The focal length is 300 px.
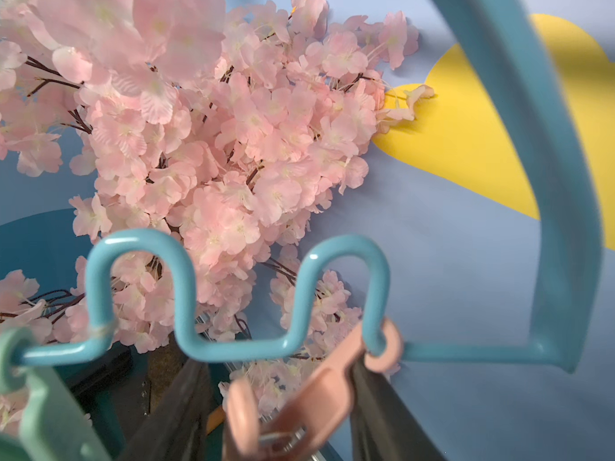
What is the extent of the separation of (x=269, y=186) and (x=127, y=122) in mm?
130

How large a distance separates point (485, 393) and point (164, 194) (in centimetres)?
35.1

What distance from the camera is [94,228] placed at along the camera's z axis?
270 millimetres

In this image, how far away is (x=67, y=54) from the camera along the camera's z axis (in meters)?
0.14

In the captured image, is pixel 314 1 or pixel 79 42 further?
pixel 314 1

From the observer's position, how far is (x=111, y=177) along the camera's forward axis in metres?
0.26

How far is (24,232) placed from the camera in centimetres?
55.5

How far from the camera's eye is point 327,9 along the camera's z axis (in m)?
0.32

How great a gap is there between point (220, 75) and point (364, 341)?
0.28 metres

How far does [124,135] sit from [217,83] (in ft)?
0.31

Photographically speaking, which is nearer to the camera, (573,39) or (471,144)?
(573,39)

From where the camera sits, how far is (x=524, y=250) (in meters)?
0.27

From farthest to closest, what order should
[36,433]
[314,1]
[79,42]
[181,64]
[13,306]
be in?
[314,1] → [13,306] → [181,64] → [79,42] → [36,433]

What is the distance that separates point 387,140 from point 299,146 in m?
0.12

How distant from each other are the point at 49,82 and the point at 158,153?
0.12m

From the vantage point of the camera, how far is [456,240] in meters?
0.30

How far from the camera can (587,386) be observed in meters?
0.27

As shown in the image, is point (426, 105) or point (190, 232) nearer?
point (190, 232)

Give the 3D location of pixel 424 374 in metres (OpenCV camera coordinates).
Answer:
(0.123, 0.142, 0.359)

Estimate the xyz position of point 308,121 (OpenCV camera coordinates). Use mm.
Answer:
(0, -86, 248)

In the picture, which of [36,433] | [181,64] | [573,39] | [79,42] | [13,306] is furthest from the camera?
[13,306]

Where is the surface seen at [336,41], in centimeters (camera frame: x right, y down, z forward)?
(2.6, -16.3, 26.7)

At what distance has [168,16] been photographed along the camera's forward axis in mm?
126
